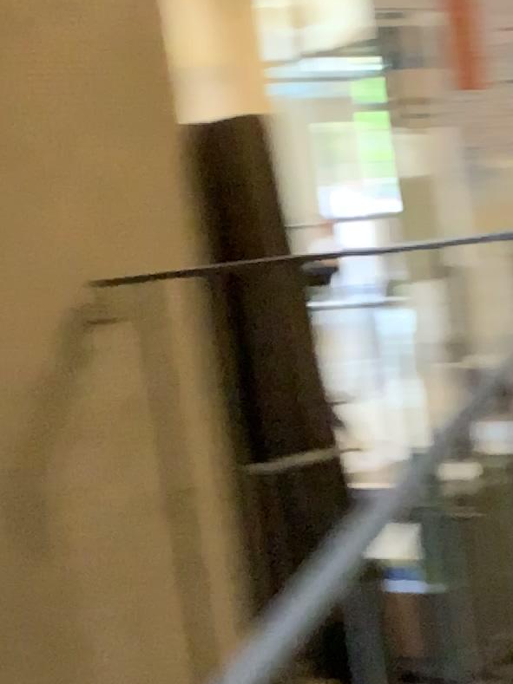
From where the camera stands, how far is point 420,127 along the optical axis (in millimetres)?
2977

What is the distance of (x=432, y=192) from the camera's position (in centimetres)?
298

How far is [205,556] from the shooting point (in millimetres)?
2226

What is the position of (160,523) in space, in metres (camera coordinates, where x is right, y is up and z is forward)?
(-0.15, -0.28, 2.17)

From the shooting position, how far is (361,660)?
150 cm

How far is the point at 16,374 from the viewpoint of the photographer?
1.99 m

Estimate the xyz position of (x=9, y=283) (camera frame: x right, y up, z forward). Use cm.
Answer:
(-34, 8, 199)

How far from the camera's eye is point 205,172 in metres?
2.46

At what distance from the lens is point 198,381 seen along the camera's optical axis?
2.24 meters

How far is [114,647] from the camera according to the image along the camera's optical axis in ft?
6.87

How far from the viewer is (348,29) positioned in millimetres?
2852
